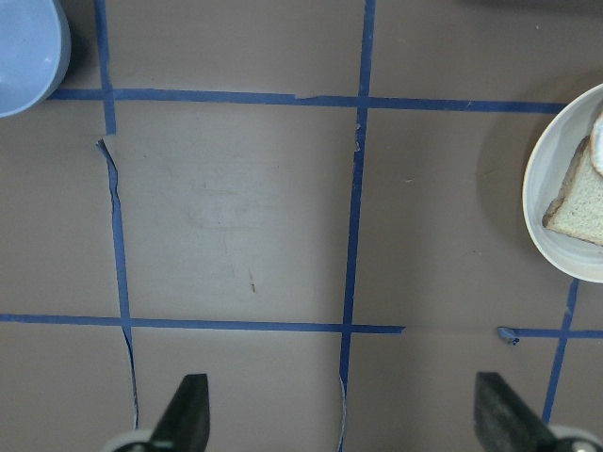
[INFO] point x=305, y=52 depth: 40.1 cm
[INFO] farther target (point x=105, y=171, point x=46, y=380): Point x=46, y=380
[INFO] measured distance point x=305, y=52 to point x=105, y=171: 22.6 cm
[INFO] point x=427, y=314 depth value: 47.4 cm
